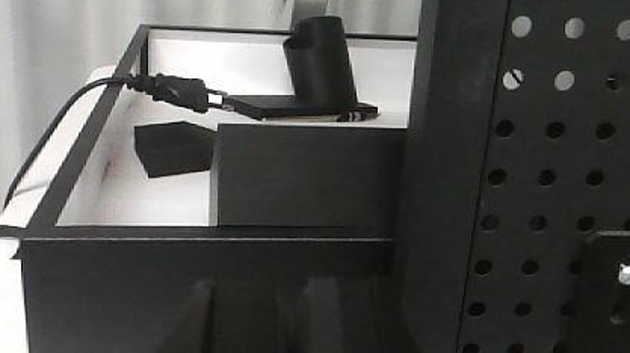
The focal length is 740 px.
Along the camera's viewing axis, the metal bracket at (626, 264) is 10 in out.
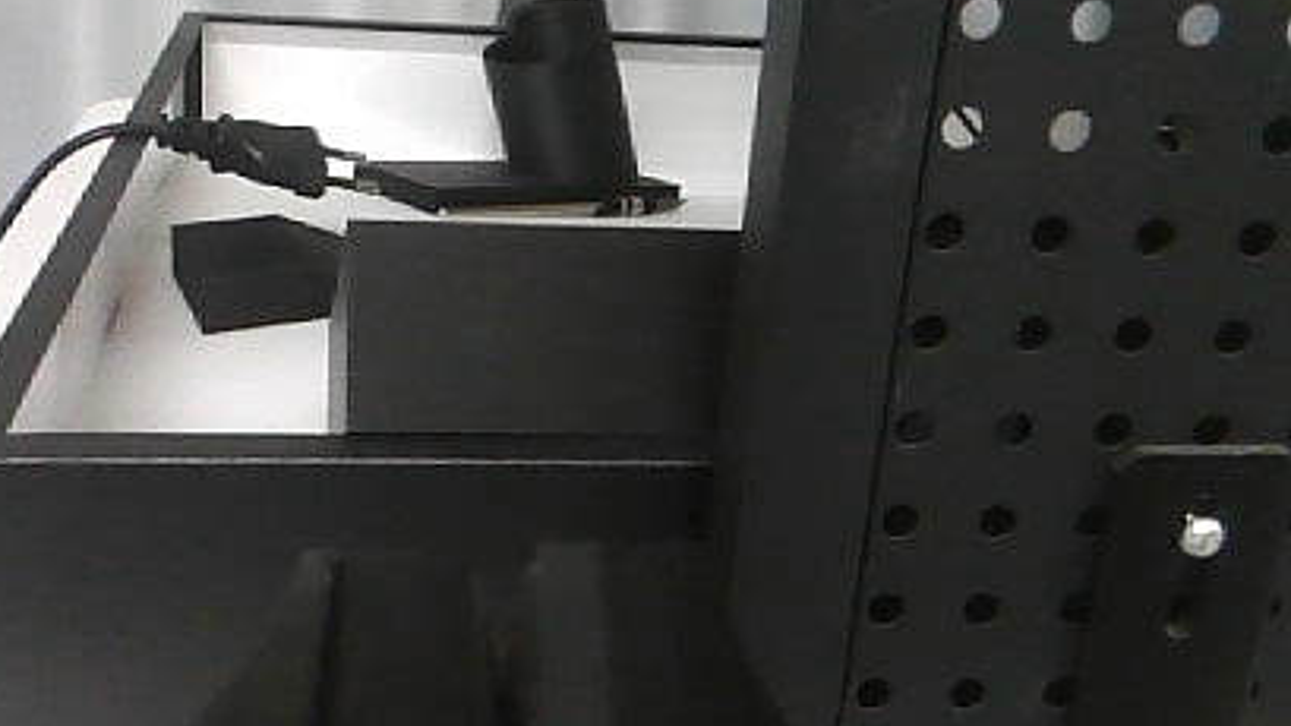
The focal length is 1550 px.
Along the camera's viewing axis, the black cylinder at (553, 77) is 24 in out.
